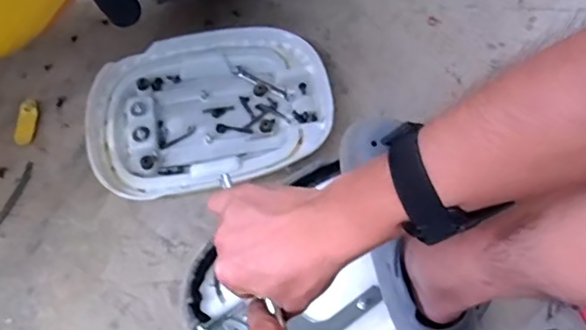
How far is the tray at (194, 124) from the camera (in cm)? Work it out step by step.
Edges: (85, 134), (331, 85)
True span ≈ 38.0 cm
Apparent span = √((331 - 85)² + (134 - 85)²) = 251 px
Focal length ≈ 560 px
Depth = focal length × true span / apparent span = 560 × 38.0 / 251 = 84.8 cm
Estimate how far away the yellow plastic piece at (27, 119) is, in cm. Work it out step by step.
Edges: (32, 98), (21, 145)
True span ≈ 7.4 cm
Apparent span = √((32 - 21)² + (145 - 98)²) = 48 px
Depth = focal length × true span / apparent span = 560 × 7.4 / 48 = 86.3 cm
